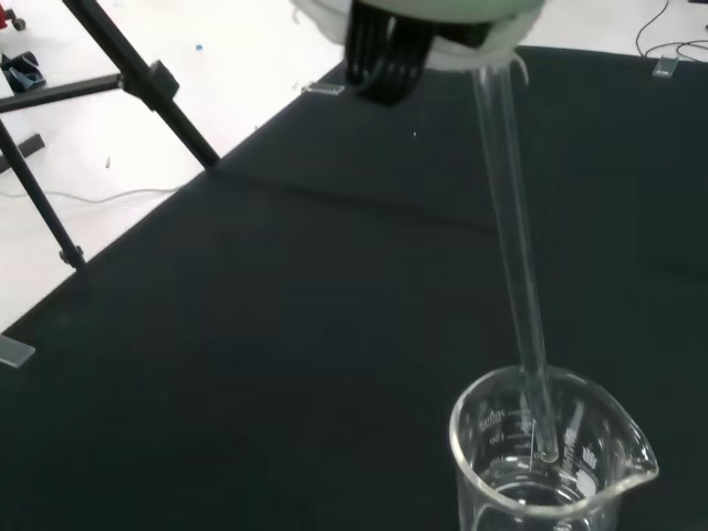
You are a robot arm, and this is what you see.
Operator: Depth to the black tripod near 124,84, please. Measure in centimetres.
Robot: roughly 61.8 cm
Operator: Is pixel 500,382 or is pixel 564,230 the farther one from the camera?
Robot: pixel 564,230
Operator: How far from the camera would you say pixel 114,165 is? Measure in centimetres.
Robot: roughly 221.6 cm
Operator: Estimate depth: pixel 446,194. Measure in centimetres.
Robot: roughly 55.3 cm
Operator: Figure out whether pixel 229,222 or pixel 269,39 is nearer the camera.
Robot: pixel 229,222
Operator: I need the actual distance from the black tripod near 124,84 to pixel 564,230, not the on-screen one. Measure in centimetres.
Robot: roughly 40.7 cm
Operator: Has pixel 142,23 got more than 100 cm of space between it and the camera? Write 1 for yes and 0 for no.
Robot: 1
